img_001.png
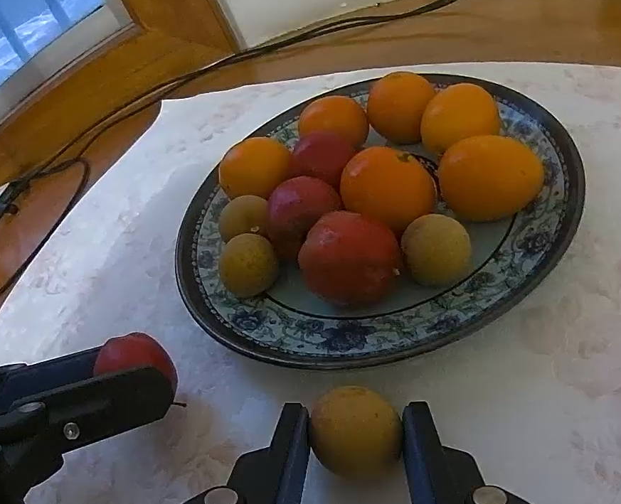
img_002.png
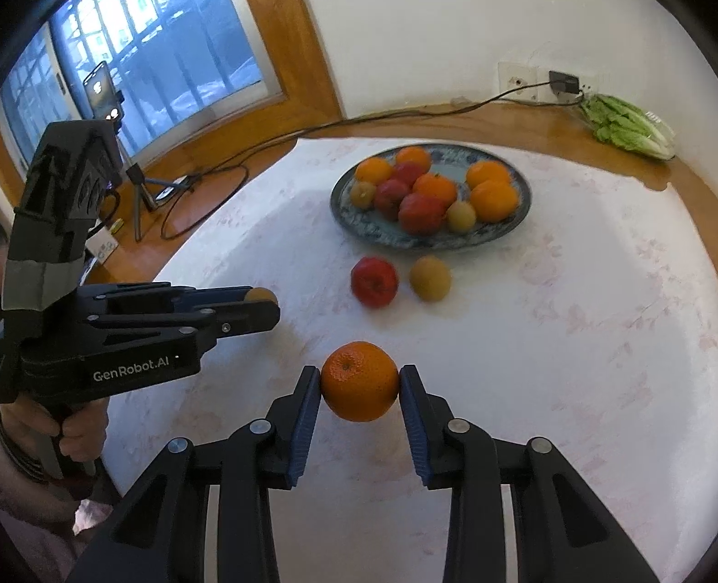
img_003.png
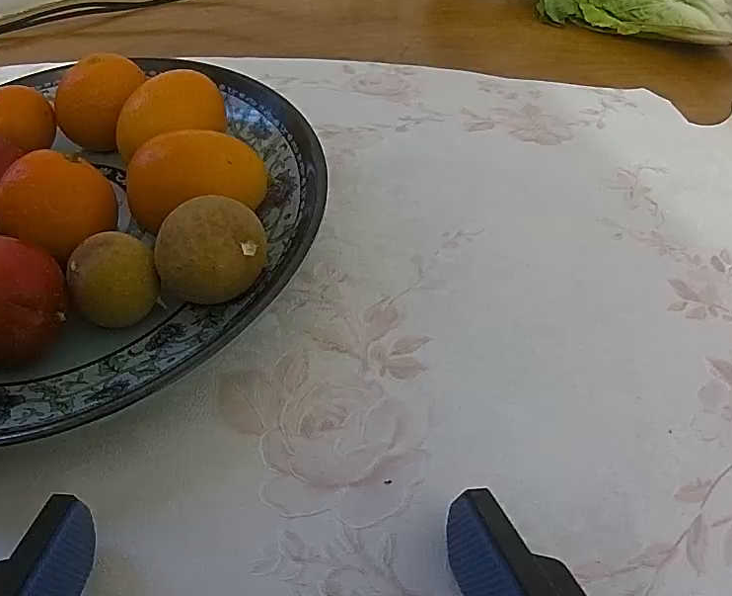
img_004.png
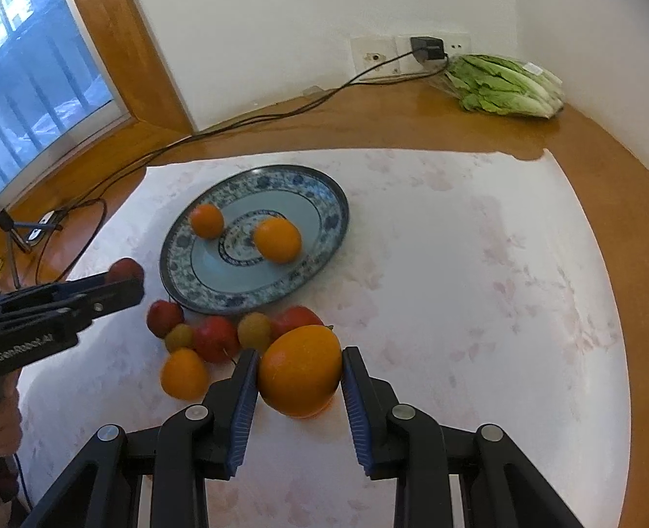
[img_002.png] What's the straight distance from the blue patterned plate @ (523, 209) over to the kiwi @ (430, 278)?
It's about 10.2 cm.
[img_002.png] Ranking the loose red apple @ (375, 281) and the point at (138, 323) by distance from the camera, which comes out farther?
The loose red apple @ (375, 281) lies farther out.
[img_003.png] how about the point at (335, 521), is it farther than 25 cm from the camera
No
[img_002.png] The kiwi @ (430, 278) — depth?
Close to 16.4 cm.
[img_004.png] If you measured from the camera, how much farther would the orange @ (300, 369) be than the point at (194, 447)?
The orange @ (300, 369) is farther by 3.8 cm.
